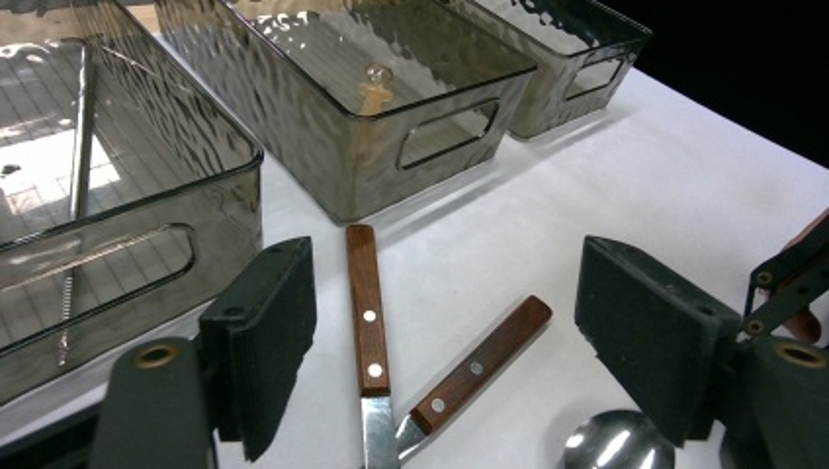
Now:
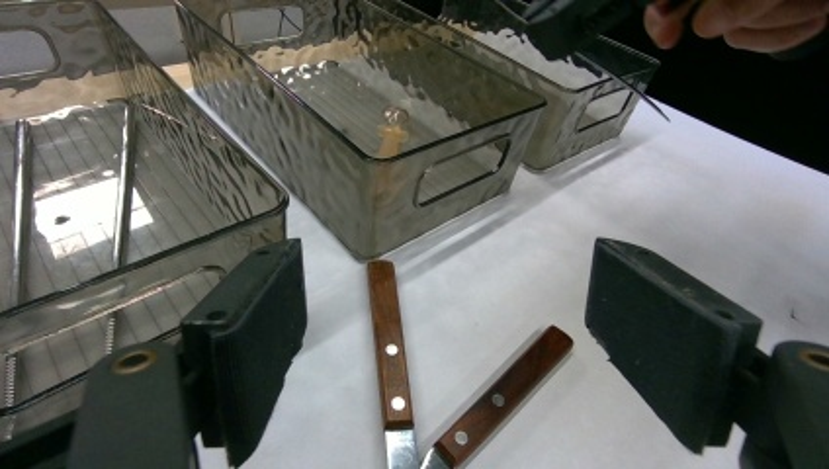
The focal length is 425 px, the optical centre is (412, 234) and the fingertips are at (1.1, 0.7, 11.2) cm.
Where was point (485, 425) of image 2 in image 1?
[463, 392]
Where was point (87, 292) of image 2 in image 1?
[37, 246]
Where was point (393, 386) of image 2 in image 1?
[370, 353]
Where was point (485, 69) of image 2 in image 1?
[475, 28]
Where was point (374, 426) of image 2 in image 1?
[349, 392]
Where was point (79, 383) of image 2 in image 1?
[33, 345]
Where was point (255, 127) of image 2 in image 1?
[228, 78]
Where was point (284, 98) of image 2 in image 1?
[261, 47]
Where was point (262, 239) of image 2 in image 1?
[235, 197]
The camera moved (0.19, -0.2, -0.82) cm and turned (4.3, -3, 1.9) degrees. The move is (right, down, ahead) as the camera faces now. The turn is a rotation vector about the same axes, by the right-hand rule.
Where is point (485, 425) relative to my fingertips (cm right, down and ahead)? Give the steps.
Match in image 1: (463, 392)
Lens distortion: small
Corrected for the turn = (463, 392) rotated by (-4.3, 3, -1.9) degrees = (494, 429)
Shift in x = 494 - 485 = 9 px, too small to triangulate
Depth by eye ≈ 19.0 cm
Right of the camera = (x - centre x) · depth / focal length = (485 - 412) · 19.0 / 425 = 3.3 cm
Down from the camera = (y - centre y) · depth / focal length = (425 - 234) · 19.0 / 425 = 8.5 cm
Offset = (right, down, depth) - fingertips = (3.3, 8.5, 19.0) - (1.1, 0.7, 11.2) = (2.2, 7.8, 7.8) cm
Would the fingertips close on that exact spot? no
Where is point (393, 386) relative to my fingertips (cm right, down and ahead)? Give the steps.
Match in image 1: (370, 353)
Lens distortion: small
Corrected for the turn = (370, 353) rotated by (-4.3, 3, -1.9) degrees = (396, 389)
Shift in x = 396 - 393 = 3 px, too small to triangulate
Depth by eye ≈ 19.5 cm
Right of the camera = (x - centre x) · depth / focal length = (393 - 412) · 19.5 / 425 = -0.9 cm
Down from the camera = (y - centre y) · depth / focal length = (386 - 234) · 19.5 / 425 = 7.0 cm
Offset = (right, down, depth) - fingertips = (-0.9, 7.0, 19.5) - (1.1, 0.7, 11.2) = (-2.0, 6.3, 8.3) cm
Would the fingertips close on that exact spot? no
